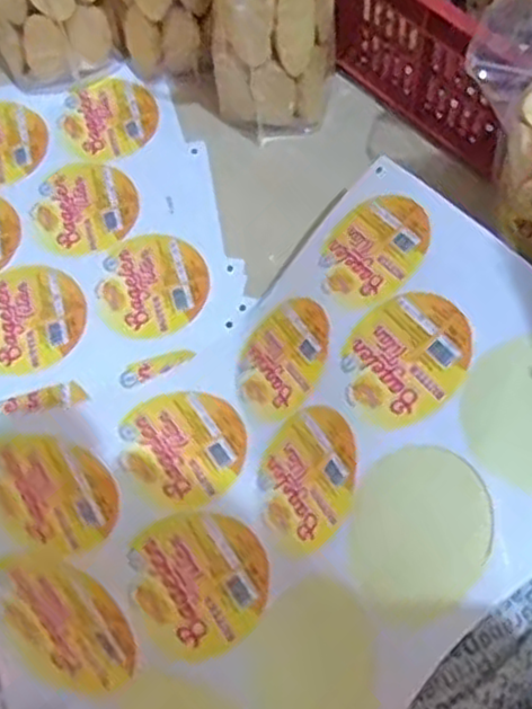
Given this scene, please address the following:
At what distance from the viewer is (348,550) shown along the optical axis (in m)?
0.483

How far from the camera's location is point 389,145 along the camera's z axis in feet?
2.419

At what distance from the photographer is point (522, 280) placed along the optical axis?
19.72 inches

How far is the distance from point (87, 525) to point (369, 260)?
266 mm

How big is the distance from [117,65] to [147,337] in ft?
0.962

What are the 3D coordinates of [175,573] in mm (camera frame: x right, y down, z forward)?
(-59, 144, 545)

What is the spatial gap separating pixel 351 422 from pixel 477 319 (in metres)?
0.105

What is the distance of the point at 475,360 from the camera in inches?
19.15

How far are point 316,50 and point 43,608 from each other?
0.471m

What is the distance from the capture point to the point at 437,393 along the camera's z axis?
0.491 m

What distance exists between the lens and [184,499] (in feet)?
1.898

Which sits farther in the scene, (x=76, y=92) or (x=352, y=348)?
(x=76, y=92)

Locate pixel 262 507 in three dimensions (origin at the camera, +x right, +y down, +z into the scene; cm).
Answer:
(-0.2, 10.6, 56.7)

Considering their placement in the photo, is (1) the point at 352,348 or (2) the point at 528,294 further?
(1) the point at 352,348

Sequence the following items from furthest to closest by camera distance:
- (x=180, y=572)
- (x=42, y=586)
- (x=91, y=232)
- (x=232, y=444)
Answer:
(x=91, y=232) → (x=232, y=444) → (x=180, y=572) → (x=42, y=586)

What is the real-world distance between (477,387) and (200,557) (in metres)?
0.222

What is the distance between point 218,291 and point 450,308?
0.227m

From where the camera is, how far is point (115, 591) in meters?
0.519

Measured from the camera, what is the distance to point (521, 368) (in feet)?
1.538

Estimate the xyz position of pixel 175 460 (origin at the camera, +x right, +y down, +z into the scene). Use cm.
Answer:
(-6.6, 7.7, 59.8)

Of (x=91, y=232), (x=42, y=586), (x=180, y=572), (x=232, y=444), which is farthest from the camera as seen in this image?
(x=91, y=232)

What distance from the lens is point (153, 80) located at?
2.498 ft

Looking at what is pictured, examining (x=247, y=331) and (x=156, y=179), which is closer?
(x=247, y=331)
